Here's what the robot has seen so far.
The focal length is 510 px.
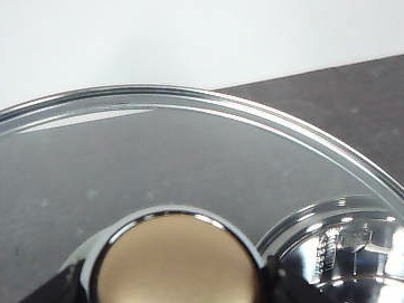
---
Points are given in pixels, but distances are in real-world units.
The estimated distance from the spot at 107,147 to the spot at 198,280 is fifty-six centimetres.
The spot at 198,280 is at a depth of eleven centimetres.
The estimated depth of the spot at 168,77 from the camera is eighty-three centimetres.
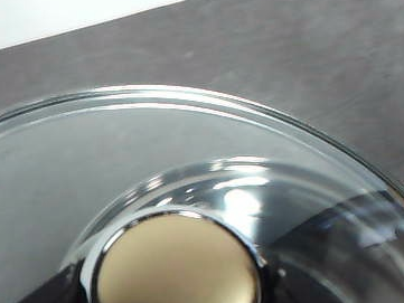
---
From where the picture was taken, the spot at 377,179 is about nineteen centimetres away.
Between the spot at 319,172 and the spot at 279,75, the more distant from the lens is the spot at 279,75.
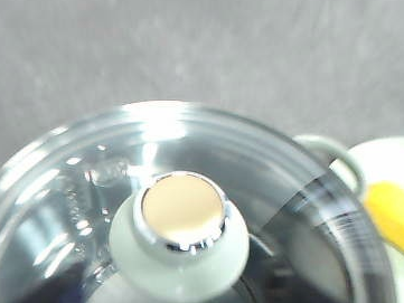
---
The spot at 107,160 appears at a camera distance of thirty-five centimetres.
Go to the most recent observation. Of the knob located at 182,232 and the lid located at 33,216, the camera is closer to the knob.
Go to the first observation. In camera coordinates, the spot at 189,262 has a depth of eleven centimetres.
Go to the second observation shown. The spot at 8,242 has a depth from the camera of eighteen centimetres.
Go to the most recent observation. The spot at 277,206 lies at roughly thirty-four centimetres from the camera.
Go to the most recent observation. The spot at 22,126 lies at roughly fifty-one centimetres from the camera.
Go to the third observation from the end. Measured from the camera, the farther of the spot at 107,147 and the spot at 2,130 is the spot at 107,147.
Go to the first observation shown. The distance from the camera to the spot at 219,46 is eighty-one centimetres.
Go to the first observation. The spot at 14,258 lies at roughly fifty-eight centimetres from the camera.
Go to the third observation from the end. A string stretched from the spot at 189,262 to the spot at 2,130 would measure twelve centimetres.
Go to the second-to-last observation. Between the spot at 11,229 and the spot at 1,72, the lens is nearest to the spot at 11,229.
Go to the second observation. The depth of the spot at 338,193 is eighteen centimetres.
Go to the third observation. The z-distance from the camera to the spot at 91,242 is thirty-four centimetres.
